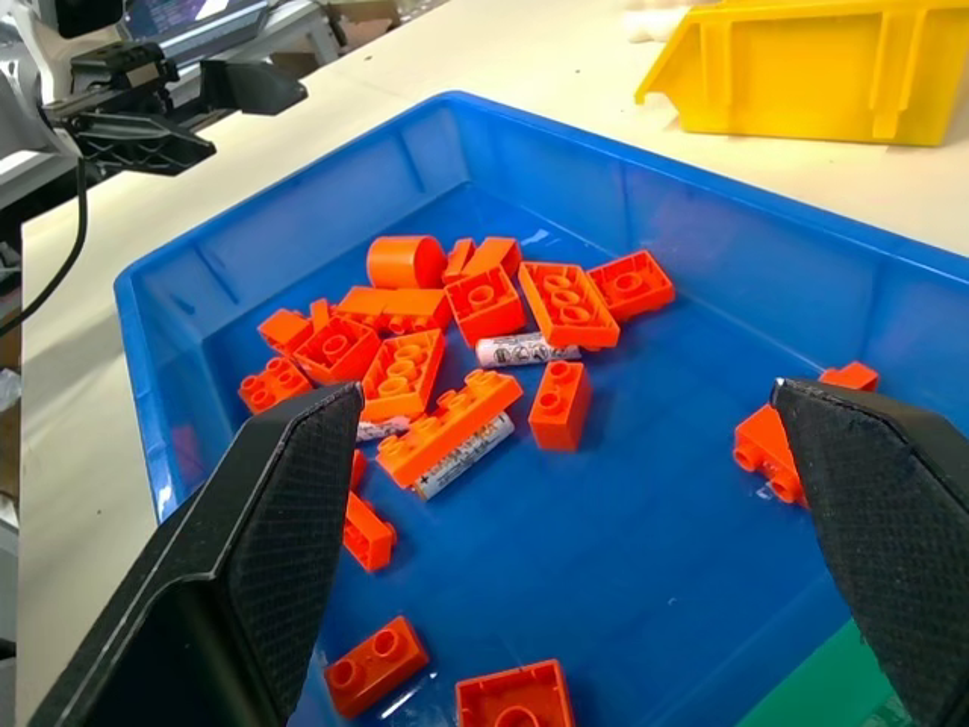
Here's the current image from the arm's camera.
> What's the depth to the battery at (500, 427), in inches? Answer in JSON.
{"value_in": 9.2}
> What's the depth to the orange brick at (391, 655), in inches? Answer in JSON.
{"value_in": 7.0}
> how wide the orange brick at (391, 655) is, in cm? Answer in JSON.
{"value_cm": 1.7}
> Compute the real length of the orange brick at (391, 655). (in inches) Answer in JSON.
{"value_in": 1.2}
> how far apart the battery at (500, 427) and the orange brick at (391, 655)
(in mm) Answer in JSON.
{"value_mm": 90}
